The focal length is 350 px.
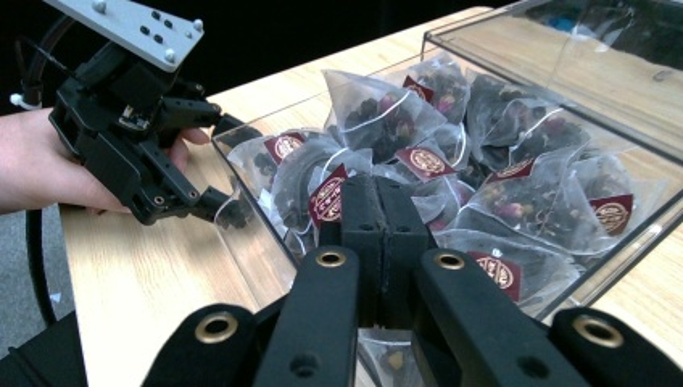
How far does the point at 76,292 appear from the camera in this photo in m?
0.223

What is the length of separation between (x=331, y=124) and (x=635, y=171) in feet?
0.457

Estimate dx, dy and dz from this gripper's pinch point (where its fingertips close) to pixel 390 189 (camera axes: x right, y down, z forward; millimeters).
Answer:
(7, -10, 1)

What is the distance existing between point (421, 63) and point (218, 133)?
0.170 metres

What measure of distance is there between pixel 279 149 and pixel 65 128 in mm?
139

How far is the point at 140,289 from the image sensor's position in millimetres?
224

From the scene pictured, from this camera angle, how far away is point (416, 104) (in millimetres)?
163

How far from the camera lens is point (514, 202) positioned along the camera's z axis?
0.451ft

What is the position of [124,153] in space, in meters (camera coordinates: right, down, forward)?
(-0.122, -0.023, 0.197)

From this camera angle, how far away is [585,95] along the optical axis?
0.328 metres

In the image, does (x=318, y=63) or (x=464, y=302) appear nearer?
(x=464, y=302)

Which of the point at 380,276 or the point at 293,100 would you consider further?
the point at 293,100

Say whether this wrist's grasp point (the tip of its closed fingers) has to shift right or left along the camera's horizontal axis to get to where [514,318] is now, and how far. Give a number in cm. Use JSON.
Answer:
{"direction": "right", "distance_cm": 2.0}

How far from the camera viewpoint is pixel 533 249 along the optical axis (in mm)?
130

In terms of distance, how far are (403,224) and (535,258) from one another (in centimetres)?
7.1

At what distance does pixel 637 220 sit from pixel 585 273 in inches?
1.55

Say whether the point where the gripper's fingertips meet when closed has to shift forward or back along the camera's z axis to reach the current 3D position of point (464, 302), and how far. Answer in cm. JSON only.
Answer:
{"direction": "back", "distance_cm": 5.0}

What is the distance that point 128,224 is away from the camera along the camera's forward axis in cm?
26.2

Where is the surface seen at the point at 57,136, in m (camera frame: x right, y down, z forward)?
(-0.179, -0.037, 0.220)

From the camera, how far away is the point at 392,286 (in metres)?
0.084

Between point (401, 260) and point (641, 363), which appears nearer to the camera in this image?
point (641, 363)

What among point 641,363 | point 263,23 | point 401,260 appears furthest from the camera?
point 263,23

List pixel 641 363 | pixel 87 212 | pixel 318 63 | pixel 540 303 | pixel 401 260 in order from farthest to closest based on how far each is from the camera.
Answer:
1. pixel 318 63
2. pixel 87 212
3. pixel 540 303
4. pixel 401 260
5. pixel 641 363

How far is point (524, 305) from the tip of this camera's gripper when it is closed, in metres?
0.060

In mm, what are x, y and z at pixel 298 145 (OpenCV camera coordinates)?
(-20, -24, 171)

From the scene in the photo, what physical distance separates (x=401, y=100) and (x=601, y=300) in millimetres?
173

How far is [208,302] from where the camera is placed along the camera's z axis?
21.6cm
